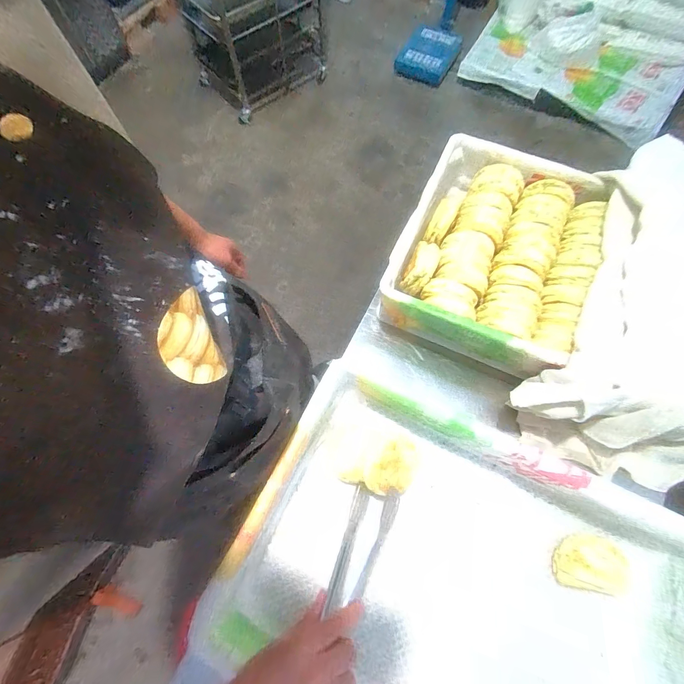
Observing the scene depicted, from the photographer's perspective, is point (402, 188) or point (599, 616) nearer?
point (599, 616)

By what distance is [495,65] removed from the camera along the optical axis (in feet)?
6.91

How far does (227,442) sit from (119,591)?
1340 millimetres

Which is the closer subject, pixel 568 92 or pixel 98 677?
pixel 98 677

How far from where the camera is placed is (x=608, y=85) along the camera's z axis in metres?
2.00

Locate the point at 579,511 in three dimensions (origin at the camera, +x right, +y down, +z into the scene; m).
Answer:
(0.379, 0.270, 0.559)

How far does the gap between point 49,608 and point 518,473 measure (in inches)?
58.22

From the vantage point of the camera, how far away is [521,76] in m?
2.07

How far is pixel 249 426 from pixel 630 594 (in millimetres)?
621

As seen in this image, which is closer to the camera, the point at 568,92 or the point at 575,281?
the point at 575,281

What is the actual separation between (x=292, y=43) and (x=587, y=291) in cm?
246.1

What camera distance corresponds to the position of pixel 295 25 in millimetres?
2118

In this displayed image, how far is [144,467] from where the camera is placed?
0.27 meters

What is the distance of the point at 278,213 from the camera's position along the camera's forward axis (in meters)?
1.94

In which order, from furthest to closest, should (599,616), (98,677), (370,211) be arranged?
1. (370,211)
2. (98,677)
3. (599,616)

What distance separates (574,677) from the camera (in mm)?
508

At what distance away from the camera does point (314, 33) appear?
218.3 centimetres

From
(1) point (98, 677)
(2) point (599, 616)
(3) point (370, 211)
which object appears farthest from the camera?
(3) point (370, 211)

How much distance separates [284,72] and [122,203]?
2598mm

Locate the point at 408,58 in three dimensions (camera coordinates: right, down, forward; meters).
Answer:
(0.422, -1.797, 2.224)

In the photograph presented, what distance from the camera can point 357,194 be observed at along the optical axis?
1982 millimetres

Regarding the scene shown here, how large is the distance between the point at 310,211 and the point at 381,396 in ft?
5.24

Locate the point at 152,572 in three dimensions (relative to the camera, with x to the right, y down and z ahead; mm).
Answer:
(-698, 850, 1293)
